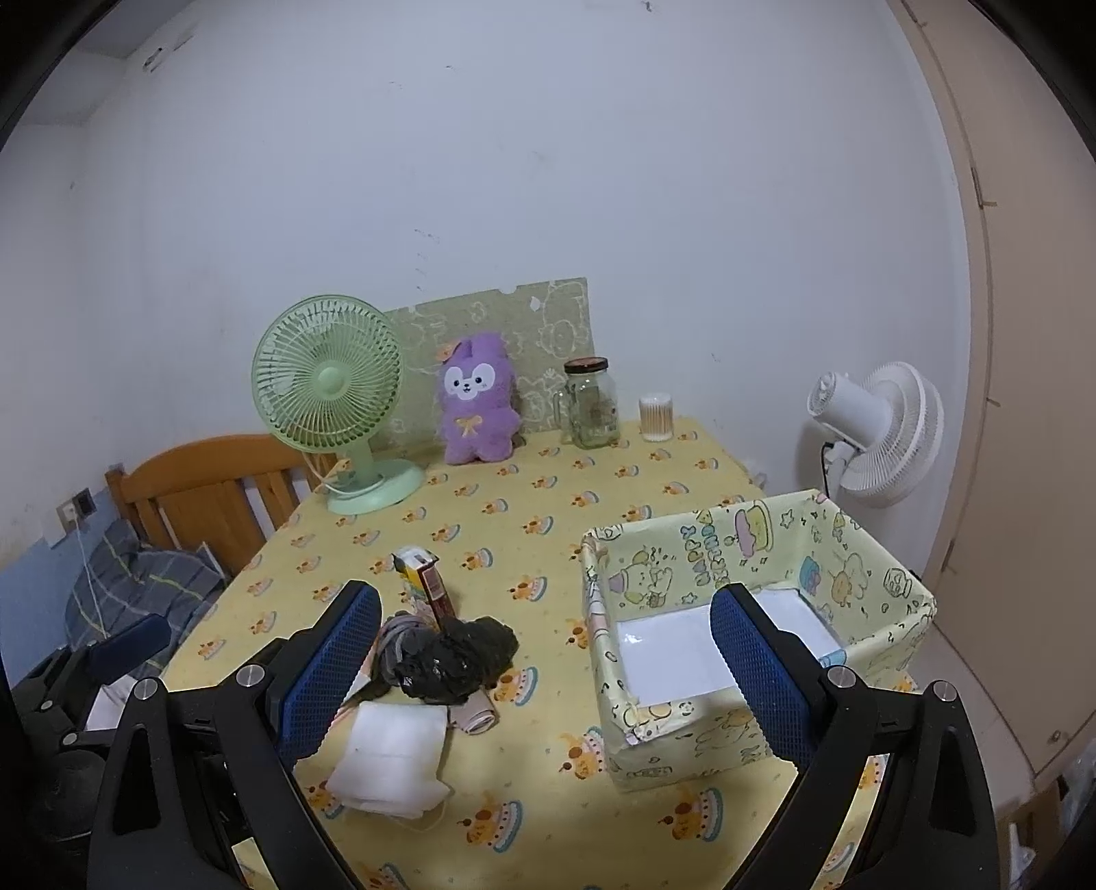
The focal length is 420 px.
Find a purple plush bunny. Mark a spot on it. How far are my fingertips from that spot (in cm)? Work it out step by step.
Where the fingertips would meet: at (548, 586), depth ≈ 12.9 cm
Purple plush bunny: at (481, 424), depth ≈ 67.8 cm
Ahead = object depth - fingertip depth = 67.8 - 12.9 = 54.9 cm
Right of the fingertips ≈ -10.4 cm
Down from the fingertips ≈ -10.9 cm
Distance = sqrt(ahead^2 + right^2 + down^2) = sqrt(54.9^2 + (-10.4)^2 + (-10.9)^2) = 56.9 cm
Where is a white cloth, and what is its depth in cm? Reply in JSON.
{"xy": [385, 771], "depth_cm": 19.6}
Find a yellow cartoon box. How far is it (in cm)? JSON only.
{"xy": [793, 548], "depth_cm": 29.5}
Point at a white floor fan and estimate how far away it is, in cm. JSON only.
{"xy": [884, 422], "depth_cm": 57.3}
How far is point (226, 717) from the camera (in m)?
0.05
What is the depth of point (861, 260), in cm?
63.3
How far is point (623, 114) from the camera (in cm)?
55.7
